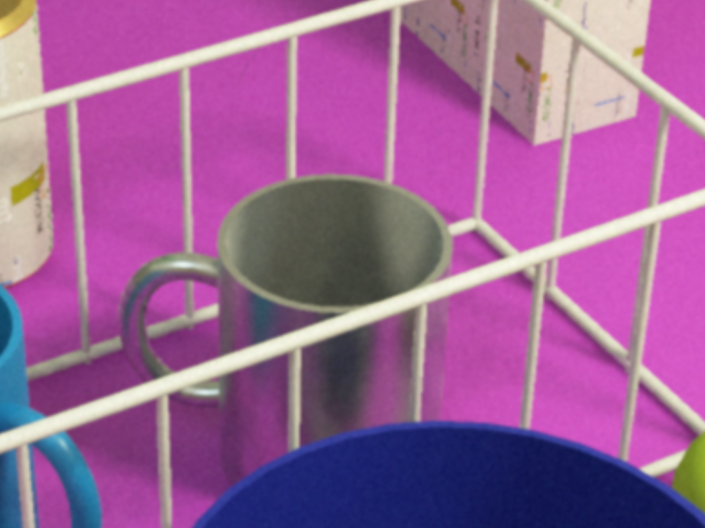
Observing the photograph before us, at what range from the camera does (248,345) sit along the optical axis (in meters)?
0.721

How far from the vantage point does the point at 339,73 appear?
999mm

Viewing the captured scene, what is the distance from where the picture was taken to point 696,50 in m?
1.023

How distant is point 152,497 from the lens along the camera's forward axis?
2.510 feet

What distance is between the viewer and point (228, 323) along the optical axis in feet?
2.387

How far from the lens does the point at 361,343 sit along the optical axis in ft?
2.318

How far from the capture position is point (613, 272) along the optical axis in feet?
2.890

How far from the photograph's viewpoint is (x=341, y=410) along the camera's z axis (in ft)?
2.371

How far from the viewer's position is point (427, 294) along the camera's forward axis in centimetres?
66.2

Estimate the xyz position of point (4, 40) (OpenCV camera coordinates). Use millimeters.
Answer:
(-129, -83, 792)

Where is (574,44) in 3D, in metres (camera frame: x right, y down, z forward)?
(0.081, -0.081, 0.795)
